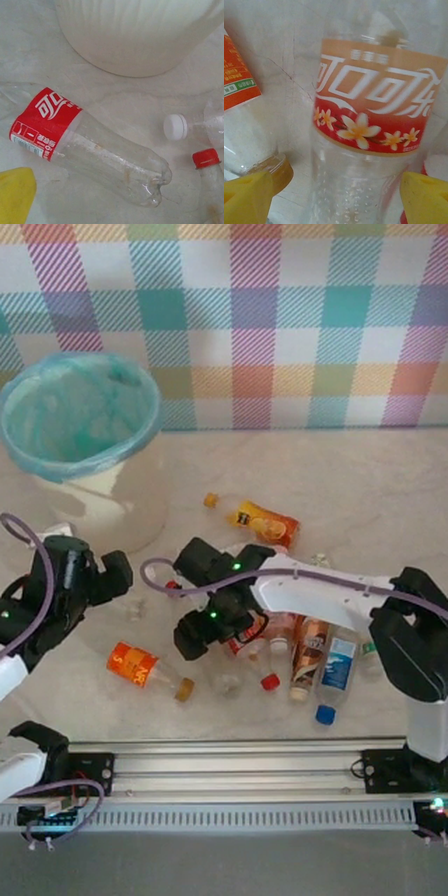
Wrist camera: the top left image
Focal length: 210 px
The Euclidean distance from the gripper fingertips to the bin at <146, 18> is 13.3 centimeters.
